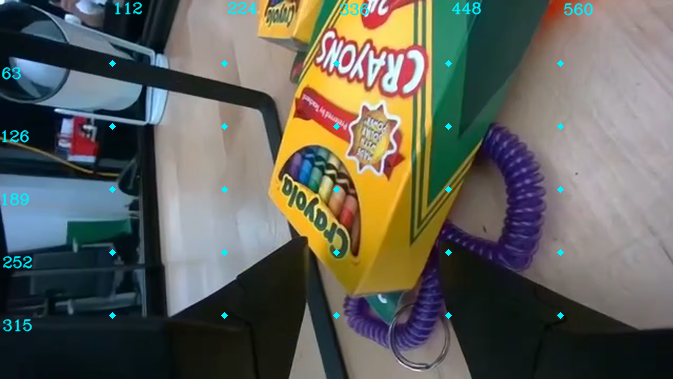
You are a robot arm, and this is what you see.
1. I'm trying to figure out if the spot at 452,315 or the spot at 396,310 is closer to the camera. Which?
the spot at 452,315
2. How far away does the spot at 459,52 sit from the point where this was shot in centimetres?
8.5 cm
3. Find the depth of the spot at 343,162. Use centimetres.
11.0 cm
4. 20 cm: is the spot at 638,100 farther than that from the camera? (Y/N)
N
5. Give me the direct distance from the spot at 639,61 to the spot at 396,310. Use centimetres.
10.6 cm
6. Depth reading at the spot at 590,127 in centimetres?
9.4 cm
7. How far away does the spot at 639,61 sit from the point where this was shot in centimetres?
8.6 cm
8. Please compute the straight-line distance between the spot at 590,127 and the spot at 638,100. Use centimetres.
1.2 cm
